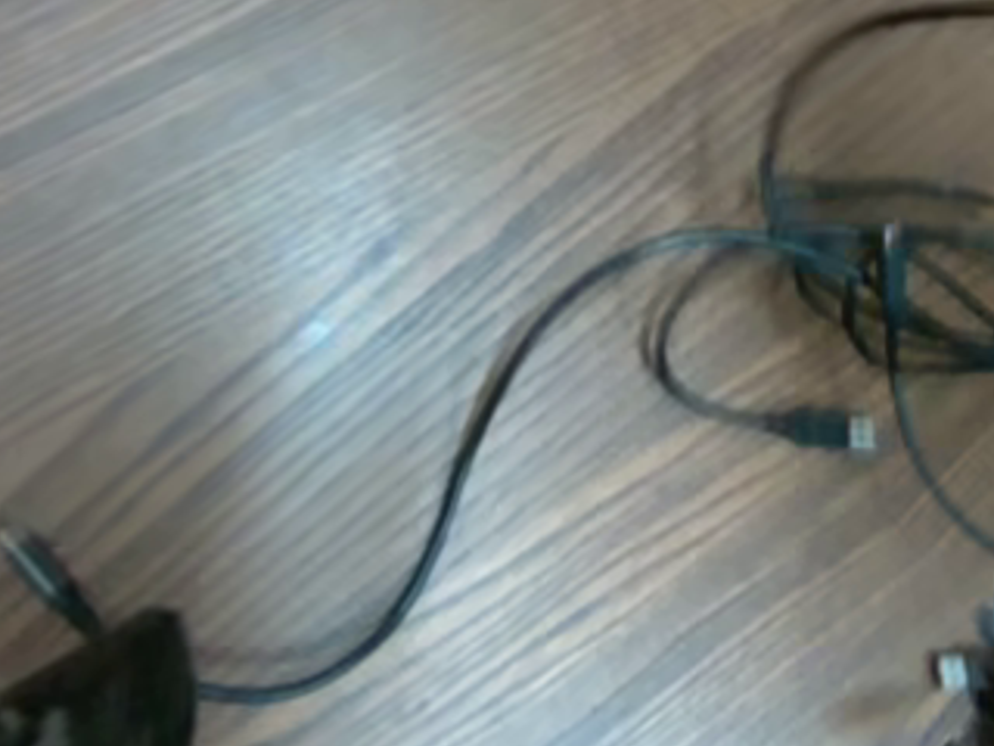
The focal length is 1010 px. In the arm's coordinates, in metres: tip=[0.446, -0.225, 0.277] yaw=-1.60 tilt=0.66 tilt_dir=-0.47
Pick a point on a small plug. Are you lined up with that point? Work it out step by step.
Small plug: at (827, 430)
Going straight down, the gripper lands at: (345, 498)
Error right in the image ≈ 0.195 m
Error up in the image ≈ 0.028 m
Image right, in the arm's axes = (cos(yaw), sin(yaw)) = (cos(-1.60), sin(-1.60)) = (-0.029, -1.000)
Image up, in the arm's axes = (-sin(yaw), cos(yaw)) = (1.000, -0.029)
Move = error right * image right + error up * image up = 0.195 * (-0.029, -1.000) + 0.028 * (1.000, -0.029) = (0.022, -0.196) m
New position = tip + move = (0.446, -0.225) + (0.022, -0.196) = (0.468, -0.421) m
Distance to move = sqrt(0.022^2 + (-0.196)^2) = 0.197 m
Lined up (within 0.02 m)? 0.197 >= 0.02, so no
